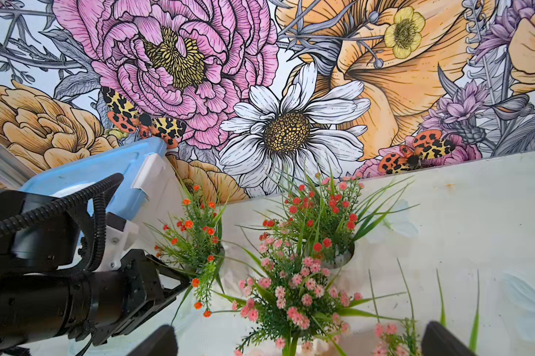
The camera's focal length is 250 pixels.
Do I correct left or right to get aligned with the large pink plant at (174, 28)?
A: right
B: left
B
How far forward must the end effector still travel before its fingertips come level with the large pink plant at (174, 28)?
A: 22 in
B: 15 in
C: 31 in
D: 43 in
B
